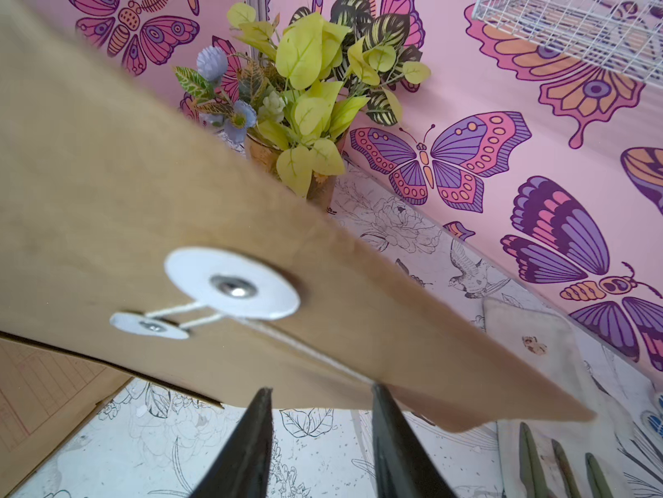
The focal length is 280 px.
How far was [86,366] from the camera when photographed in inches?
13.33

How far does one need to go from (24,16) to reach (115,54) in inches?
24.98

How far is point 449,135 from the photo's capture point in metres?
0.47

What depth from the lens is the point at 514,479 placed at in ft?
1.08

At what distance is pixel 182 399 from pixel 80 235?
1.142 feet

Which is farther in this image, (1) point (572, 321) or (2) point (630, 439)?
(1) point (572, 321)

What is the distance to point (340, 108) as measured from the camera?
39.9 centimetres

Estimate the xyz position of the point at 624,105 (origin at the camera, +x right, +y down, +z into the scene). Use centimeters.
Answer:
(33.5, -15.4, 33.0)

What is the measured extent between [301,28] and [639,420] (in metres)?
0.64

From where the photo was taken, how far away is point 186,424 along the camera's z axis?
1.055 feet

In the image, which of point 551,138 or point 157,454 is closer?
point 157,454

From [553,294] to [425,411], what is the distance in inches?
20.19

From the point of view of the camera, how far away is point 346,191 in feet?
1.87

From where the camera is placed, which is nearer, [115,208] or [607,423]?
[115,208]

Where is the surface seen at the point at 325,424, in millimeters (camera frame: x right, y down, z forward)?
(-9, 196, 339)

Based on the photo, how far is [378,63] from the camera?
348mm

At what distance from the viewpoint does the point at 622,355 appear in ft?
1.50

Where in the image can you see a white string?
[318, 357]
